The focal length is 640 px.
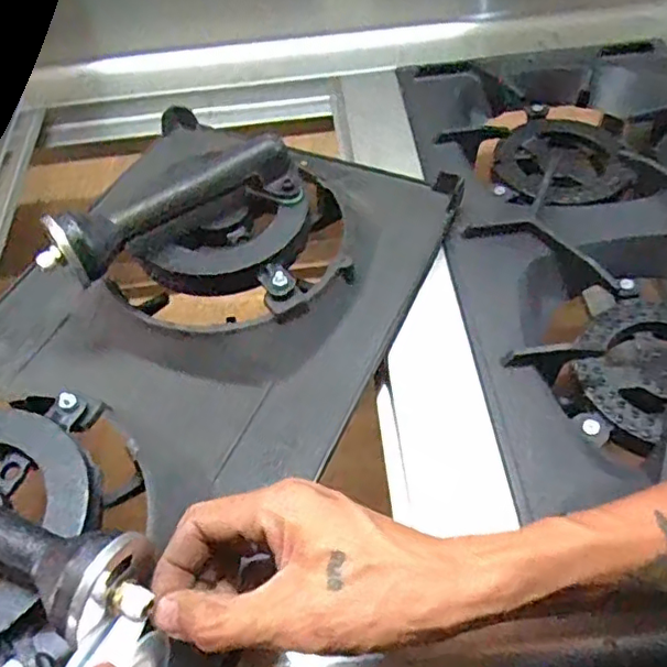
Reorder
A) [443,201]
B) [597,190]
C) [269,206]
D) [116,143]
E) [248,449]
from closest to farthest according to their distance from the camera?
[248,449]
[269,206]
[443,201]
[597,190]
[116,143]

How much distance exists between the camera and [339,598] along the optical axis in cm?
25.6

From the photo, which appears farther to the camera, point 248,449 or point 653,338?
point 653,338

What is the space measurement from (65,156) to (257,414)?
0.45 metres

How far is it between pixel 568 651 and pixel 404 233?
308mm

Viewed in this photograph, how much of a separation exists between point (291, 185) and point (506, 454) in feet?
0.77

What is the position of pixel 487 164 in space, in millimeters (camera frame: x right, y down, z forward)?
(146, -161, 605)

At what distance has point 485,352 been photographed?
45.1 centimetres

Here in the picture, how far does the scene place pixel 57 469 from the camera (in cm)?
34.4

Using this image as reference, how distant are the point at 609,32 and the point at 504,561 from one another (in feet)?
2.18

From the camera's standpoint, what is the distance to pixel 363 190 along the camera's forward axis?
0.53 m

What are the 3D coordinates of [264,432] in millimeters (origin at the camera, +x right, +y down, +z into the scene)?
(-44, 63, 408)

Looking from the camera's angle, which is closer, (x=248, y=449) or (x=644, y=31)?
(x=248, y=449)

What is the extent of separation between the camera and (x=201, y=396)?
1.392 ft

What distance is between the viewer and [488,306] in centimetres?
47.9

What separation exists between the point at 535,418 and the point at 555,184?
28.1cm

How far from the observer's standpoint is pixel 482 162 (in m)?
0.60

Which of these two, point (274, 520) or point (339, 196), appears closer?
point (274, 520)

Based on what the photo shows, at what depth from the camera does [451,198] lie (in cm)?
52.3

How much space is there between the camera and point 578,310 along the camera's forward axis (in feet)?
1.65

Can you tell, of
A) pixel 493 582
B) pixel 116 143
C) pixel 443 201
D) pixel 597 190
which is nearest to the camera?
pixel 493 582

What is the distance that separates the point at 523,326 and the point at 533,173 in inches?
8.40

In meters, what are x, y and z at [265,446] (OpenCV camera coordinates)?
(-0.043, 0.071, 0.402)
